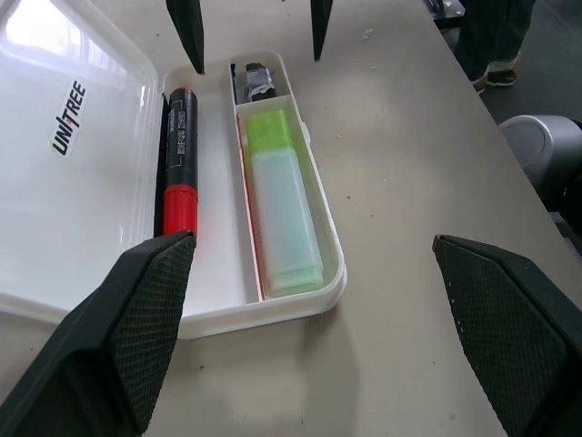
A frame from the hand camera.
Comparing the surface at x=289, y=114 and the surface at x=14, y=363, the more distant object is the surface at x=289, y=114.
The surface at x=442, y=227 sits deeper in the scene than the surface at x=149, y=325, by 10.4 cm.
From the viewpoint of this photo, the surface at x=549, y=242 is 16.4 cm away.
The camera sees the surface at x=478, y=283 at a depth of 8.1 cm.
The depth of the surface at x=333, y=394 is 13.7 cm.
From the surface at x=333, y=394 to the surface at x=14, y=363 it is 13.8 cm.
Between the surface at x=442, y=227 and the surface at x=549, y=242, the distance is 4.8 cm.
